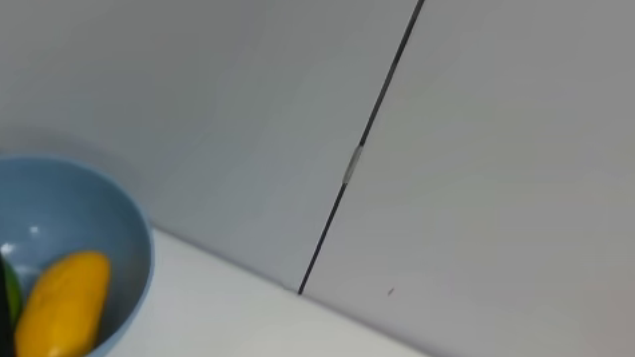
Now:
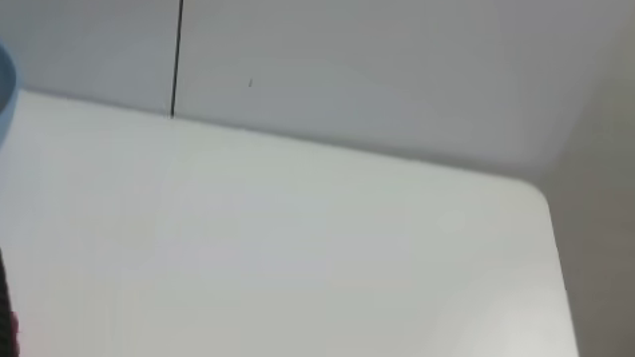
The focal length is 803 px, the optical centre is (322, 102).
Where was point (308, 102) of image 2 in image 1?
[450, 319]
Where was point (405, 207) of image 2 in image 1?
out of view
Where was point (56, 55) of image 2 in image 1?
[195, 213]
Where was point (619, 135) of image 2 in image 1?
out of view
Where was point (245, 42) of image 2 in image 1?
[395, 253]
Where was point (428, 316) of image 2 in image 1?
out of view
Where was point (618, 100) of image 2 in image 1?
out of view
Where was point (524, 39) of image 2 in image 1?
out of view
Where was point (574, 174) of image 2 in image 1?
out of view
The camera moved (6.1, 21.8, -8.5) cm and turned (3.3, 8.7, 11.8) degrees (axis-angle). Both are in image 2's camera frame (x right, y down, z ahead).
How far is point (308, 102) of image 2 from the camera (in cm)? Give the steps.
Same point in image 1: (450, 319)
Lens distortion: small
Without the rotation = (450, 319) rotated by (-3.3, -8.7, -11.8) degrees = (375, 347)
Disparity in y = 347 − 102 = 245 px
Pixels from centre = 347 − 102 = 245 px
Depth = (focal length × move down − pixels from centre × move ahead) ÷ disparity = (803 × 21.8 − 245 × (-8.5)) ÷ 245 = (17505.4 − (-2082.5)) ÷ 245 = 19587.9 ÷ 245 = 80.0 cm
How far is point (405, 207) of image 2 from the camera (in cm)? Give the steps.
Same point in image 1: out of view, so can't triangulate
Estimated depth ≈ 78.8 cm
